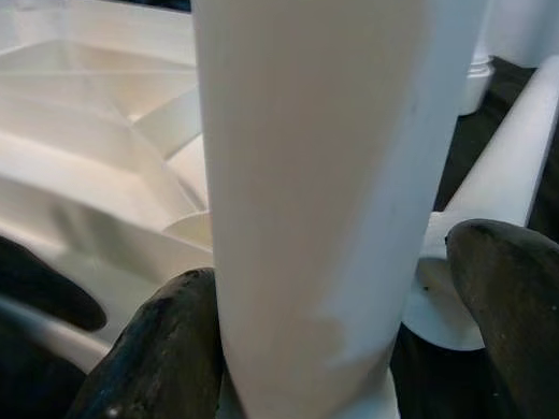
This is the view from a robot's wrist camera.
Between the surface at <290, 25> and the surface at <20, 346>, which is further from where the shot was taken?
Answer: The surface at <20, 346>.
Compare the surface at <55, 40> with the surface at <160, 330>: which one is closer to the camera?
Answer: The surface at <160, 330>.
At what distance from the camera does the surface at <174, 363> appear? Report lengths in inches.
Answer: 2.5 inches.
